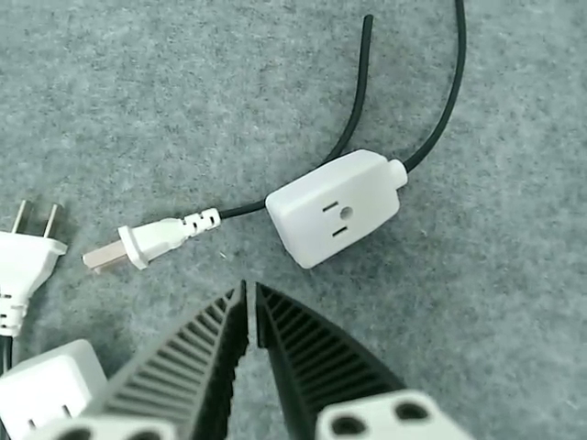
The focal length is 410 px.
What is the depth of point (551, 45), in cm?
20.5
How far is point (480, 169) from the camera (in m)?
0.192
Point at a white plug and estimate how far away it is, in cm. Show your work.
Pixel: (335, 205)
Opposite edges: (280, 236), (404, 169)
Apparent span = √((404 − 280)² + (236 − 169)²) = 141 px
Actual span ≈ 5.8 cm
Distance = focal length × actual span / apparent span = 410 × 5.8 / 141 = 16.9 cm
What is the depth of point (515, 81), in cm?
20.0
